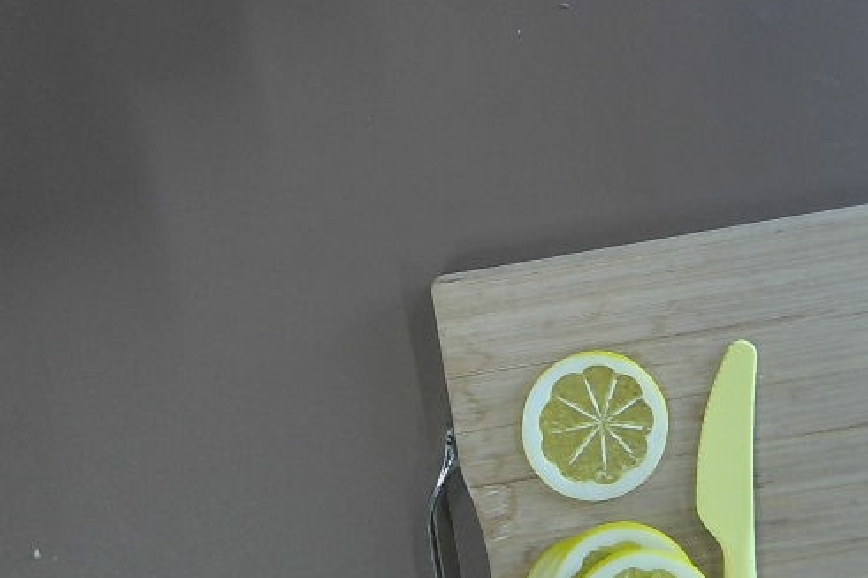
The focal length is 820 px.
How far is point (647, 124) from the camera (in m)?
0.347
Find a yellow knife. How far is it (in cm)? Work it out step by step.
Pixel: (727, 426)
Edge pixels: (697, 490), (751, 489)
Size in the image = √((751 − 697)² + (490 − 489)²) = 54 px
Actual size ≈ 2.1 cm
Distance = focal length × actual size / size in the image = 820 × 2.1 / 54 = 31.9 cm
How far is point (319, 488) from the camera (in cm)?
34.5
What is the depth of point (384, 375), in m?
0.345
